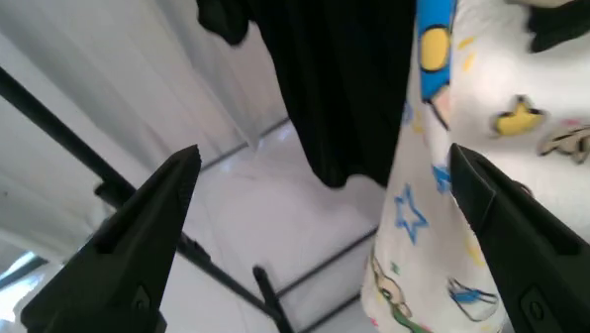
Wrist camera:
Check the photo: how much farther is pixel (141, 146) than pixel (188, 306)? Give it in m. Around 0.202 m deeper.
